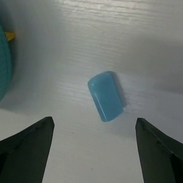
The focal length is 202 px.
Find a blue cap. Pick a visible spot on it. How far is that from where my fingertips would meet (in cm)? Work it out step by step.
Where the fingertips would meet: pixel (93, 122), depth ≈ 14.9 cm
Blue cap: pixel (106, 96), depth ≈ 17.4 cm
Ahead = object depth - fingertip depth = 17.4 - 14.9 = 2.5 cm
Right of the fingertips ≈ 1.0 cm
Down from the fingertips ≈ -1.9 cm
Distance = √(ahead² + right² + down²) = √(2.5² + 1.0² + (-1.9)²) = 3.3 cm
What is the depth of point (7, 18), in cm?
19.5
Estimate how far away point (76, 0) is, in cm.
16.5
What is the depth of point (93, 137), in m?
0.217
